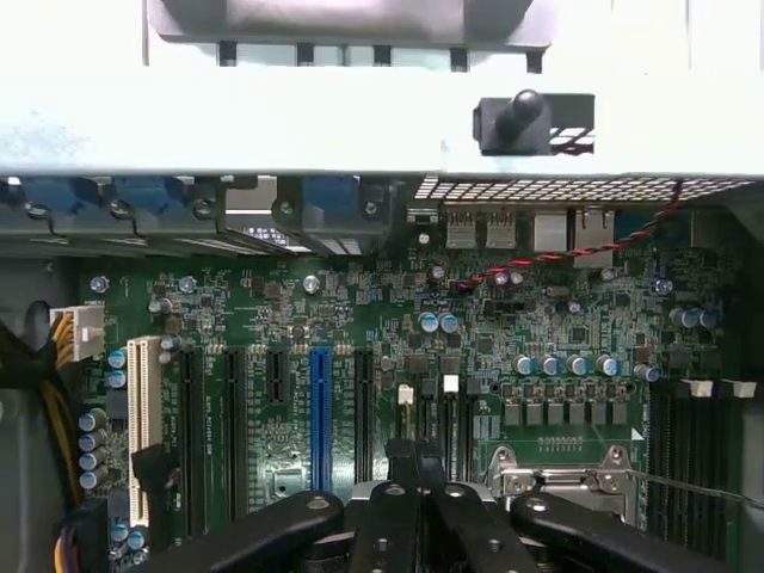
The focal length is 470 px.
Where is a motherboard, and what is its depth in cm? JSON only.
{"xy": [275, 370], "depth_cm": 21.5}
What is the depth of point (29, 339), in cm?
19.8
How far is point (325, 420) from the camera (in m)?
0.219
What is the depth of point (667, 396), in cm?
22.3
